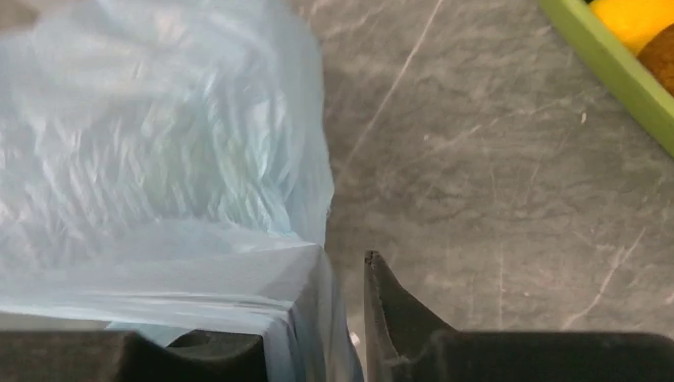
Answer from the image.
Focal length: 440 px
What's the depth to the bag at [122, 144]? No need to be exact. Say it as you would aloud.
two hundred one millimetres
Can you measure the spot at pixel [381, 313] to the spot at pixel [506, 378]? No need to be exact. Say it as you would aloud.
sixty millimetres
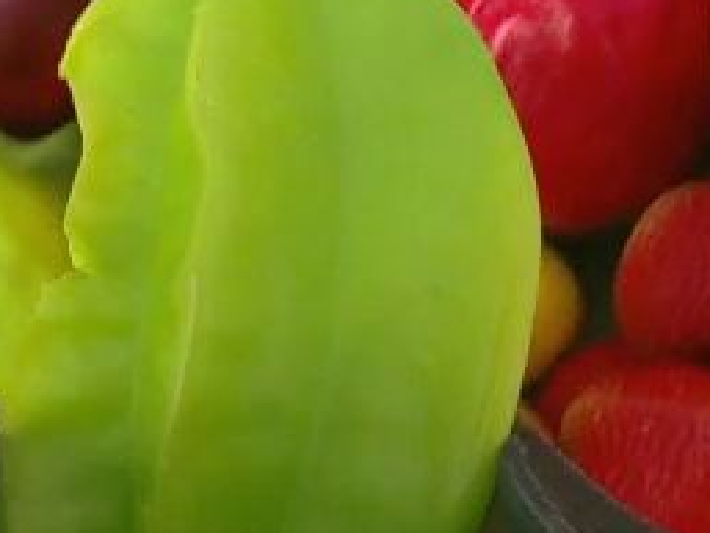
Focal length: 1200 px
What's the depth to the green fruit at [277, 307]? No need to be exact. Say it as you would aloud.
one hundred fourteen millimetres
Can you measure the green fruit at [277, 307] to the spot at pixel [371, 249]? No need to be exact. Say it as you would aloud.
eleven millimetres
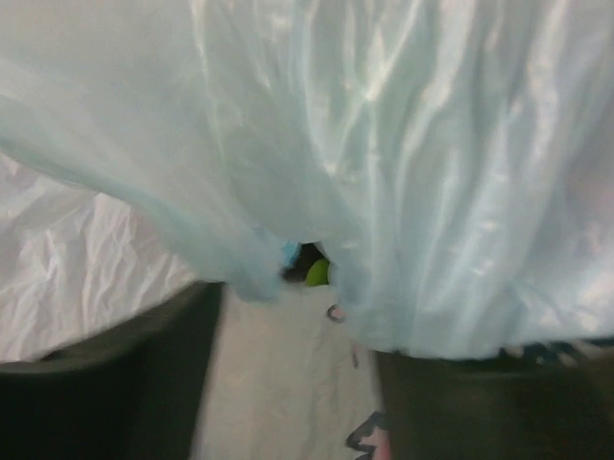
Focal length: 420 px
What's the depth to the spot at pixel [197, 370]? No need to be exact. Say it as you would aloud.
one hundred eighteen millimetres
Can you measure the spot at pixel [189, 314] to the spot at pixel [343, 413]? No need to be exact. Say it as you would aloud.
one hundred sixty-seven millimetres
